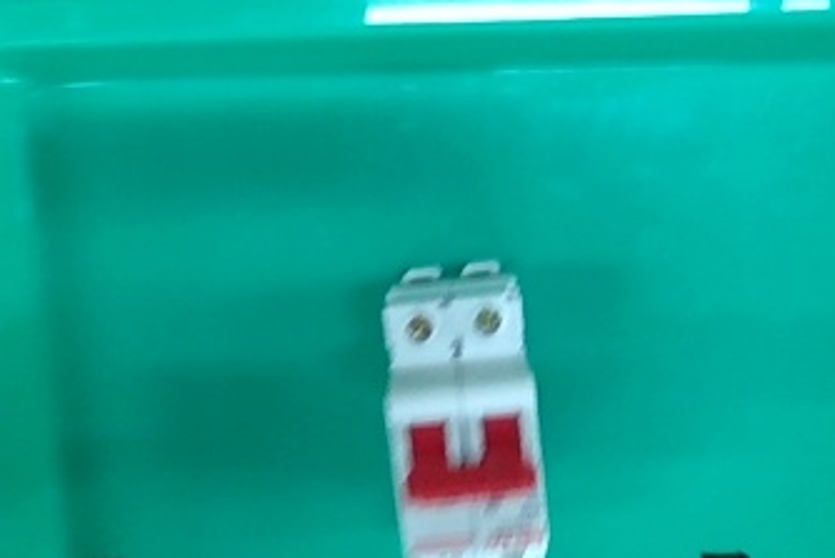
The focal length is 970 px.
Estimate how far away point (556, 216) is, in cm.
29.1
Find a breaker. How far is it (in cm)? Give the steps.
Position in the image: (463, 404)
Endpoints: (389, 429), (536, 414)
Span in the image = √((536 − 389)² + (429 − 414)²) = 148 px
Real span ≈ 3.6 cm
Depth = focal length × real span / span in the image = 970 × 3.6 / 148 = 23.6 cm
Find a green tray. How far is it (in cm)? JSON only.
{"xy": [791, 206], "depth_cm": 29.2}
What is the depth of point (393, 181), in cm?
28.8
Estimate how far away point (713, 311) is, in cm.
29.7
